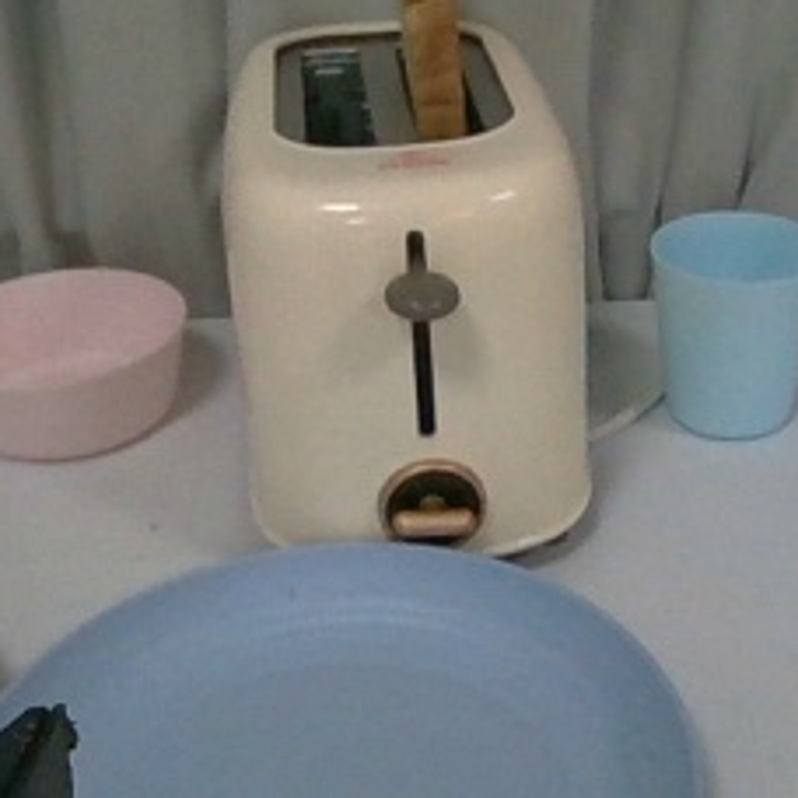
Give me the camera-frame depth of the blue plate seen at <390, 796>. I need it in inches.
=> ~17.4 inches
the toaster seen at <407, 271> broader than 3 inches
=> Yes
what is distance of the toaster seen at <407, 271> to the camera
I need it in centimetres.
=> ~46.6 centimetres
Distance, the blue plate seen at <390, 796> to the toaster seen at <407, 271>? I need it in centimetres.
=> ~17.0 centimetres
